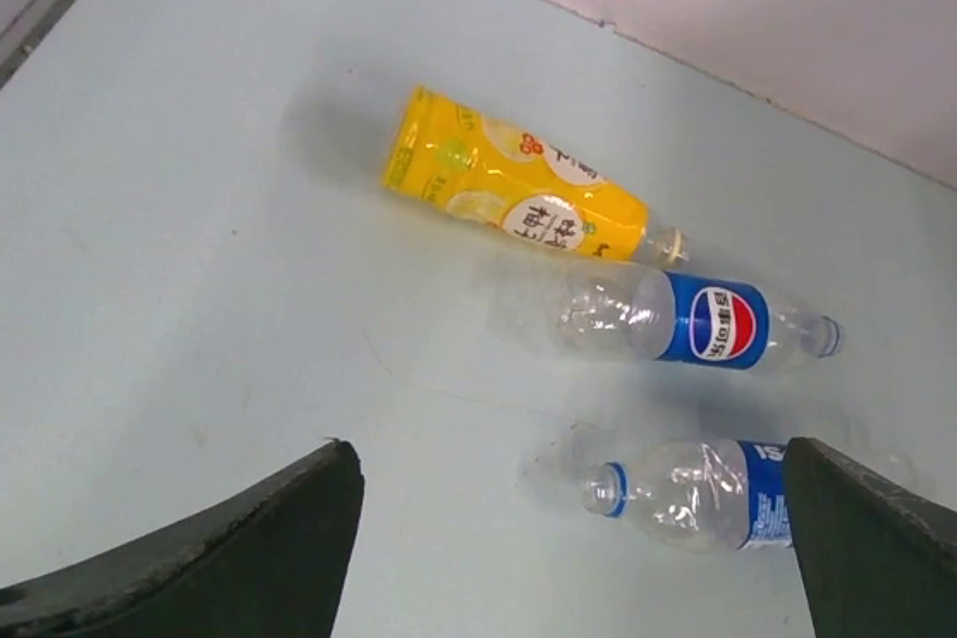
As viewed by the camera, the gripper fingers sit, relative to the Pepsi bottle located at x=619, y=310, on the left.
From the jaws, the yellow-orange bottle located at x=478, y=167 is off to the left as seen in the photo.
Vertical direction in the photo, the yellow-orange bottle located at x=478, y=167 to the Pepsi bottle located at x=619, y=310: down.
